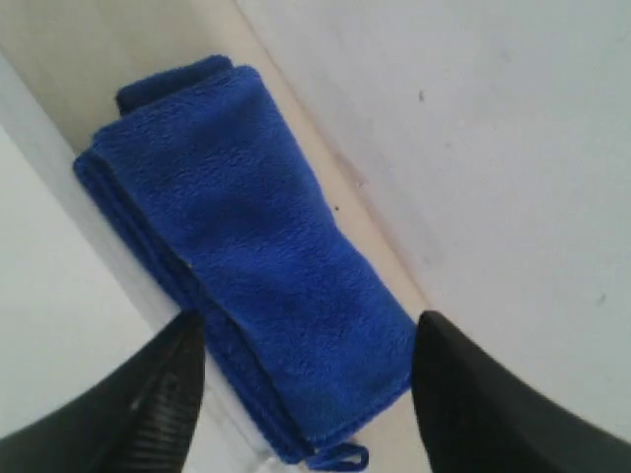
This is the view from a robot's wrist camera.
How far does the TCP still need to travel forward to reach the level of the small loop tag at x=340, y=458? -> The small loop tag at x=340, y=458: 6.1cm.
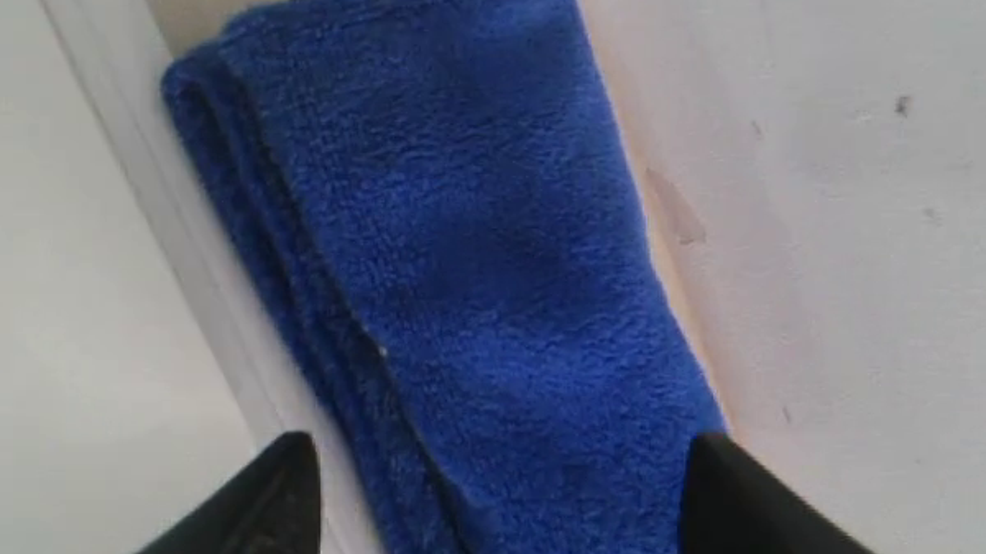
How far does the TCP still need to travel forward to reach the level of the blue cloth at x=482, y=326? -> The blue cloth at x=482, y=326: 1.8cm.
